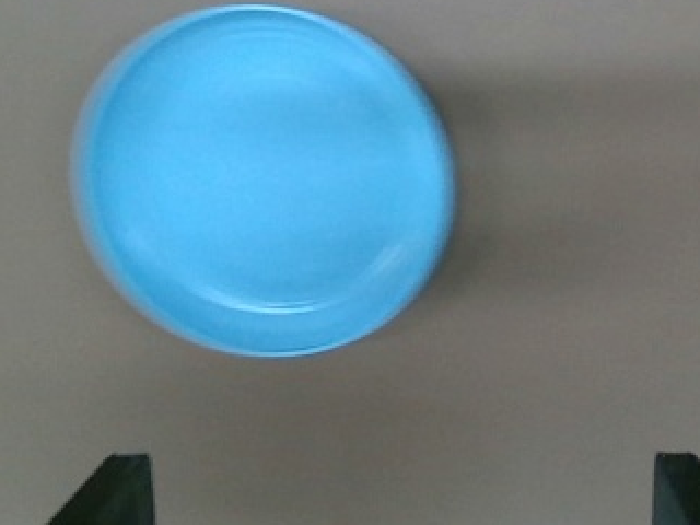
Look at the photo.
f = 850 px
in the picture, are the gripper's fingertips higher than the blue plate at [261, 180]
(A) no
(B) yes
A
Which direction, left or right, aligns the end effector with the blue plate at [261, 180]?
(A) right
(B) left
B
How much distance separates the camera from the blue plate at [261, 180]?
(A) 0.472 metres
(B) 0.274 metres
A
